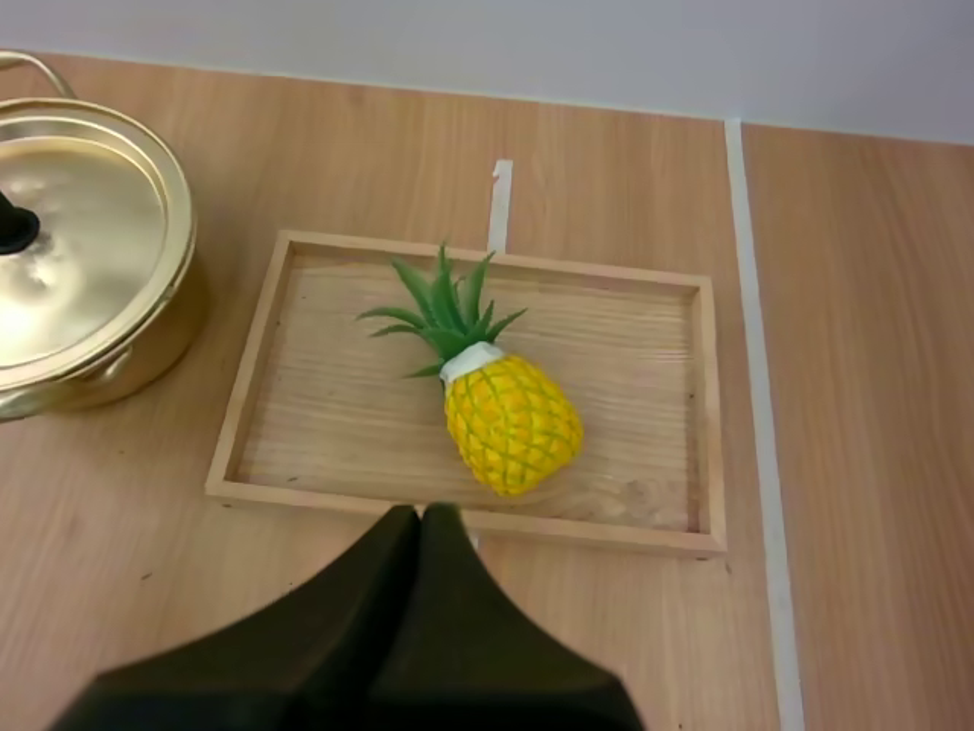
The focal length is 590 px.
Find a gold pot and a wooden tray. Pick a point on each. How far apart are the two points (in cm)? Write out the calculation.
Gold pot: at (76, 259), depth ≈ 28.2 cm
Wooden tray: at (321, 428), depth ≈ 32.1 cm
Difference across the image ≈ 13.7 cm
Depth difference = 32.1 − 28.2 = 3.9 cm
Straight-line distance = √(difference across the image² + depth difference²) = √(13.7² + 3.9²) = 14.2 cm
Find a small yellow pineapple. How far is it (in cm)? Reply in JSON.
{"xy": [495, 402], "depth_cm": 27.2}
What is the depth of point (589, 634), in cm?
29.5
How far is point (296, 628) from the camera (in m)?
0.07
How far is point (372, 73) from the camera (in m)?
0.42
